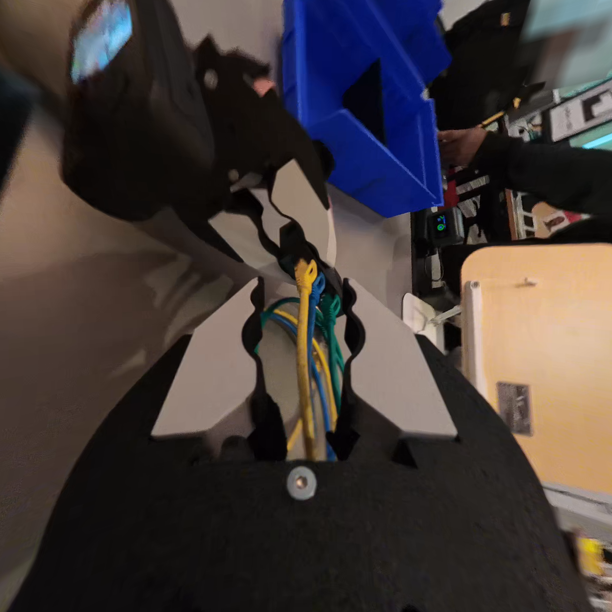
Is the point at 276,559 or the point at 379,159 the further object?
the point at 379,159

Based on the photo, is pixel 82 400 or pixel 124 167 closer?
pixel 124 167

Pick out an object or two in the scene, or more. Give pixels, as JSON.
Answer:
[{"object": "plugged cords", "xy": [303, 347]}]

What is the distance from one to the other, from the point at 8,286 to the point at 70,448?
0.358 feet

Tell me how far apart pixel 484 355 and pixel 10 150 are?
55.1cm

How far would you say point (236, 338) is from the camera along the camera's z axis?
91 millimetres

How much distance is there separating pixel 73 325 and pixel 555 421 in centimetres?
55.5

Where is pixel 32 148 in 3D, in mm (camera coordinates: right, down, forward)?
(-183, -105, 172)

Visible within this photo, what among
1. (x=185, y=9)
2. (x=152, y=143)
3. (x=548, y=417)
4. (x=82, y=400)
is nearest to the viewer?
(x=152, y=143)

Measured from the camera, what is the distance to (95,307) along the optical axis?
18.4cm

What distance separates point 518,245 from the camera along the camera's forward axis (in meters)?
0.430

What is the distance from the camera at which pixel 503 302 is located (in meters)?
0.413

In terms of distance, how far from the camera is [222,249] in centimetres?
18.7

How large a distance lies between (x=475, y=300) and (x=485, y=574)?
437mm

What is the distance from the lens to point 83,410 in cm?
17.3

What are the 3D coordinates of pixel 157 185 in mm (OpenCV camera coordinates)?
(-43, -35, 75)

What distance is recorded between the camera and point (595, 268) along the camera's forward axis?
1.283ft

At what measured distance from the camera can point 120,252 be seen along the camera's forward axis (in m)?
0.199
